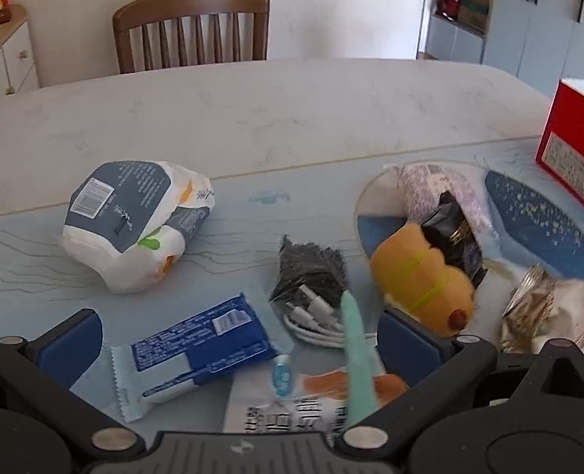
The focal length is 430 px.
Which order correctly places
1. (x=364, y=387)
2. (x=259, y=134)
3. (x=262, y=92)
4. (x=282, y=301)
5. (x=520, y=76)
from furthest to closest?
(x=520, y=76) → (x=262, y=92) → (x=259, y=134) → (x=282, y=301) → (x=364, y=387)

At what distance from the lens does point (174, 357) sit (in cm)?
22.4

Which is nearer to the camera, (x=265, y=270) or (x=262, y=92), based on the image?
(x=265, y=270)

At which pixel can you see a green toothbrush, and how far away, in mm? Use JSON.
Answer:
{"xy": [357, 361], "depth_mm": 222}

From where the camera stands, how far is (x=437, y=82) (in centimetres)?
63.6

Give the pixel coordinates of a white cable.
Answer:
(311, 315)

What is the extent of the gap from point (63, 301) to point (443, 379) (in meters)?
0.263

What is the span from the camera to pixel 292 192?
0.381 meters

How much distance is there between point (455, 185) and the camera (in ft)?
1.090

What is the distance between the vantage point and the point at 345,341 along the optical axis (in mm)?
233

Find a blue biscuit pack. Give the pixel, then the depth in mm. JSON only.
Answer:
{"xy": [202, 347], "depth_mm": 225}

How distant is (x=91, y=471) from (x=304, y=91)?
0.555m

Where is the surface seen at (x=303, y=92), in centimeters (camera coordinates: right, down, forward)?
(1.8, -19.3, 55.4)

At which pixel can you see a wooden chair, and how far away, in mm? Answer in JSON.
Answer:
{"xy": [193, 2], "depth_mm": 1013}

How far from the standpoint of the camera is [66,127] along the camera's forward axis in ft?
1.476

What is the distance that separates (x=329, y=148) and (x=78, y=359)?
37.4 cm

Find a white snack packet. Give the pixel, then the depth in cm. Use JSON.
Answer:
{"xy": [291, 407], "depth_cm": 21.1}

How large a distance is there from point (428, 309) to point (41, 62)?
1231 millimetres

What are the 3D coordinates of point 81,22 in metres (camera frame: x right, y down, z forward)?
(-0.581, -0.603, 0.993)

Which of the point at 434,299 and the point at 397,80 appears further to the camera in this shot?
the point at 397,80

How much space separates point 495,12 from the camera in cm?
226.7

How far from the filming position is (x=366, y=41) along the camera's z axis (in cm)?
135.2
